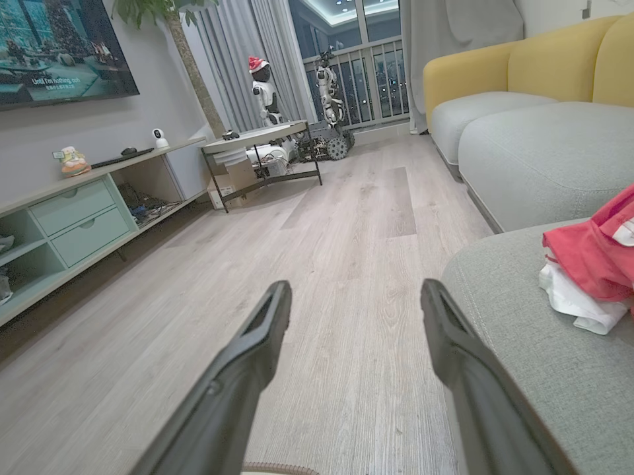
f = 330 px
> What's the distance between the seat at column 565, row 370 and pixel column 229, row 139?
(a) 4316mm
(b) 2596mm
b
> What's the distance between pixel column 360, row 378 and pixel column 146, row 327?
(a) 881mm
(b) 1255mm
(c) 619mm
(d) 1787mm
a
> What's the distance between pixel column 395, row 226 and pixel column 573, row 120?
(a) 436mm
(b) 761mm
b
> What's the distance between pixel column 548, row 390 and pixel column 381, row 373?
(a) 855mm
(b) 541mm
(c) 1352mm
b
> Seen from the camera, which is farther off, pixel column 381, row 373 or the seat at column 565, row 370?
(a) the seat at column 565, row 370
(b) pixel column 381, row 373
b
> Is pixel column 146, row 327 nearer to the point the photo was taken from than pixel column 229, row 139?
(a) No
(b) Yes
b
